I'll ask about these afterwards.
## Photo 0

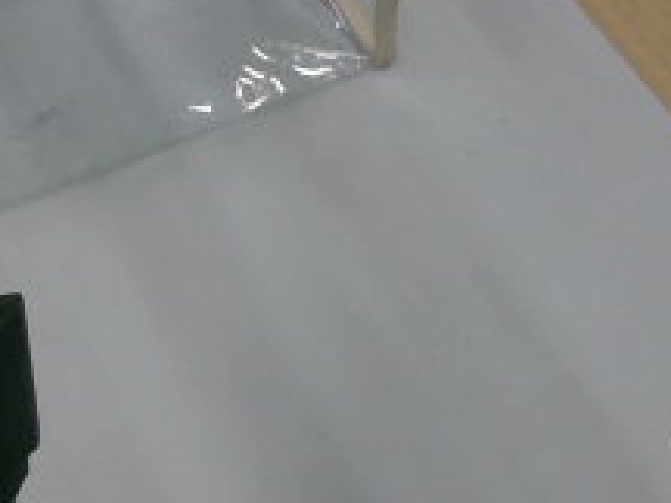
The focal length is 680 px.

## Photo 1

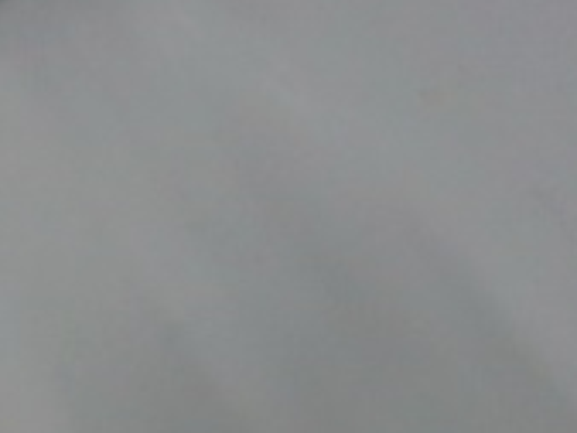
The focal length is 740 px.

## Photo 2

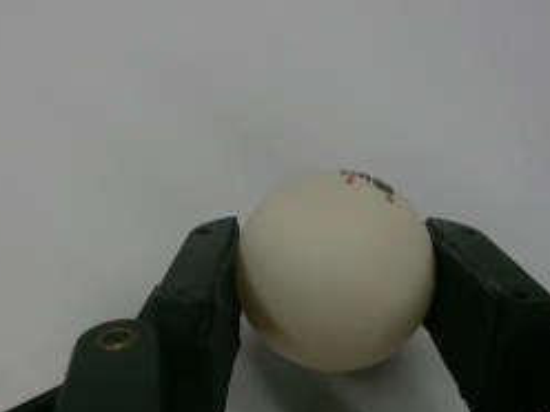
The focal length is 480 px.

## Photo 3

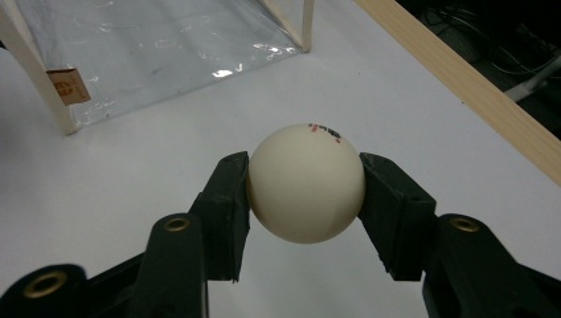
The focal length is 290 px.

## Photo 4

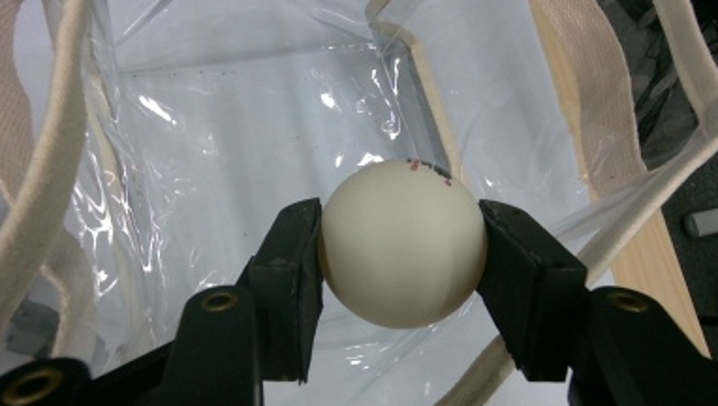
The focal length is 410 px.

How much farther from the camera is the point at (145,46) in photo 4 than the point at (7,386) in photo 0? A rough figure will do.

22 cm

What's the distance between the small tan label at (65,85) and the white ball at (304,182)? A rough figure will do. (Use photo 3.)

21 cm

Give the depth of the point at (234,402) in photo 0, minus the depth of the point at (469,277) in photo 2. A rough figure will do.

18 cm

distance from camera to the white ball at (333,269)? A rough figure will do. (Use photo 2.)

7 cm

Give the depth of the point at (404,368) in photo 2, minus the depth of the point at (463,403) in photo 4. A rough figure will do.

3 cm

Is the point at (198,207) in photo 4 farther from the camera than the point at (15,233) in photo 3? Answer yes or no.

yes

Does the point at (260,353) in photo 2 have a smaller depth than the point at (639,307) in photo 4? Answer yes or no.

no

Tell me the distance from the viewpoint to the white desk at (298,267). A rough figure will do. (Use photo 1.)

24 cm

